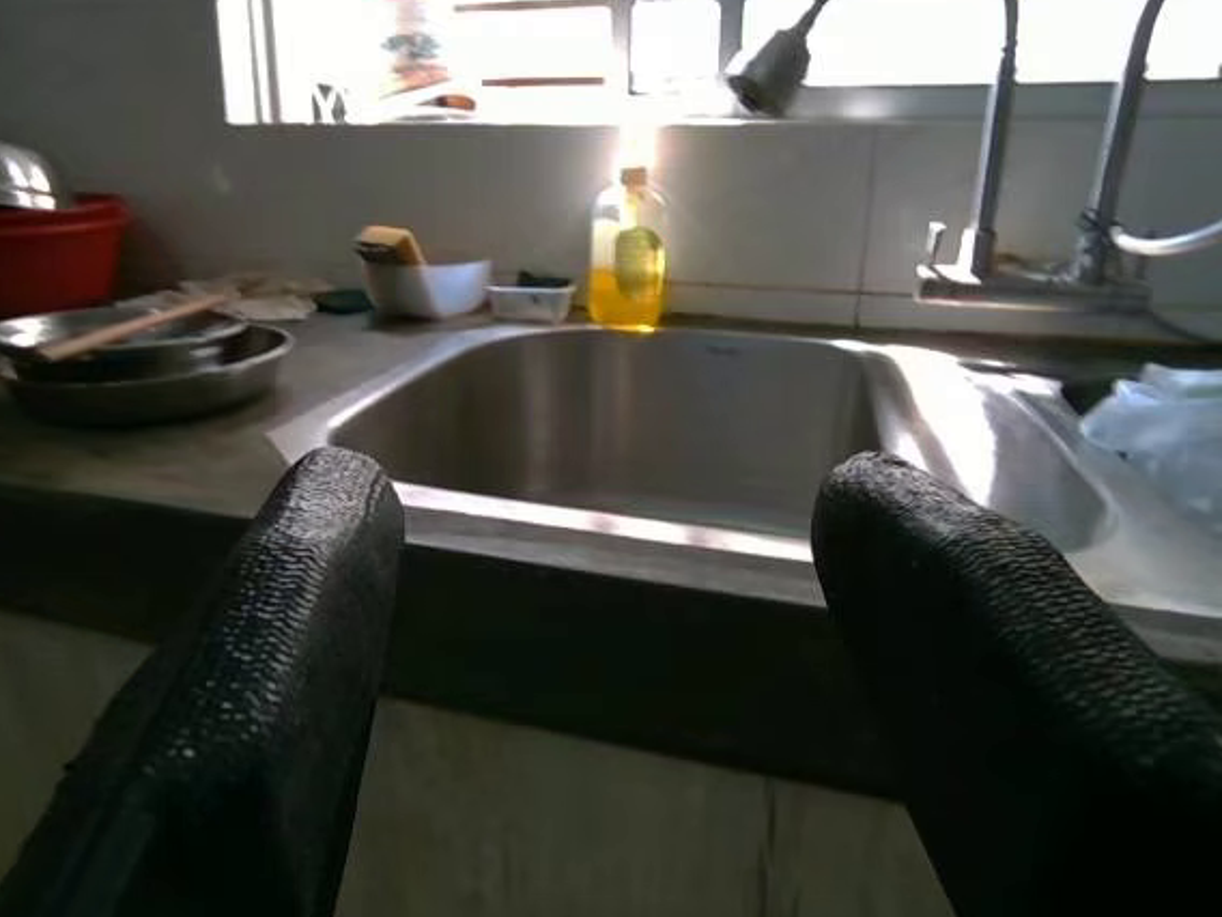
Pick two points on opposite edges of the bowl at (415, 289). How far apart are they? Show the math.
True span ≈ 11.4 cm
Edges: (366, 289), (485, 289)
Span in the image = 485 − 366 = 119 px
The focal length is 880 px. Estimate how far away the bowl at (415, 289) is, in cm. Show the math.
Depth = focal length × true span ÷ span in the image = 880 × 11.4 ÷ 119 = 84.3 cm
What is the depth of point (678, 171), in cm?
83.9
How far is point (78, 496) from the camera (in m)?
0.424
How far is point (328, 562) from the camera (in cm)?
7.3
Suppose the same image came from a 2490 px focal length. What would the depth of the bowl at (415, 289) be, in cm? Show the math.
Depth = focal length × true span ÷ span in the image = 2490 × 11.4 ÷ 119 = 238.5 cm
